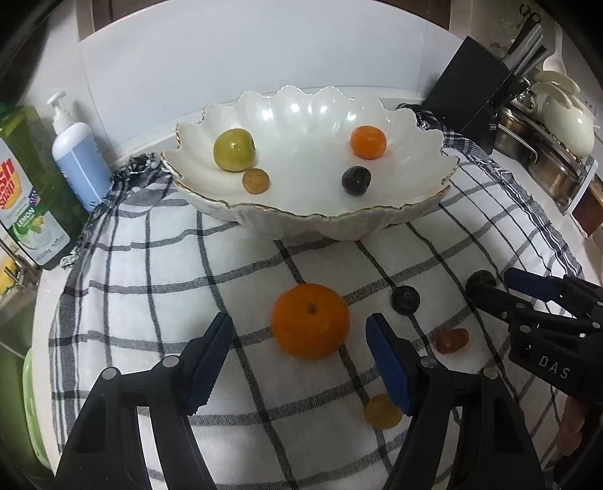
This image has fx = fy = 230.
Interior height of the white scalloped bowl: 0.063 m
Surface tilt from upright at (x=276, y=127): 52 deg
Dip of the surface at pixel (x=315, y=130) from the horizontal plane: 27 deg
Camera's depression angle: 52 deg
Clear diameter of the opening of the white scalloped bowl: 0.274 m
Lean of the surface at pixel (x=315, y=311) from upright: 79 deg
